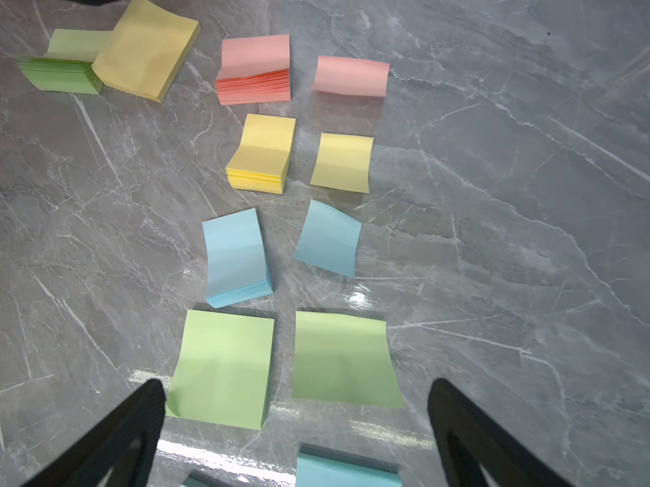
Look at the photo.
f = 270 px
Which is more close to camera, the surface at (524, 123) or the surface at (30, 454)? The closer one is the surface at (30, 454).
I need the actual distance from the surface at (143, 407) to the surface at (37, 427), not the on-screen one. approx 0.253 m
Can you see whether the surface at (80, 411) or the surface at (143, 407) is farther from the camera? The surface at (80, 411), I'd say.
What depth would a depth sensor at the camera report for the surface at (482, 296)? Looks like 0.250 m.
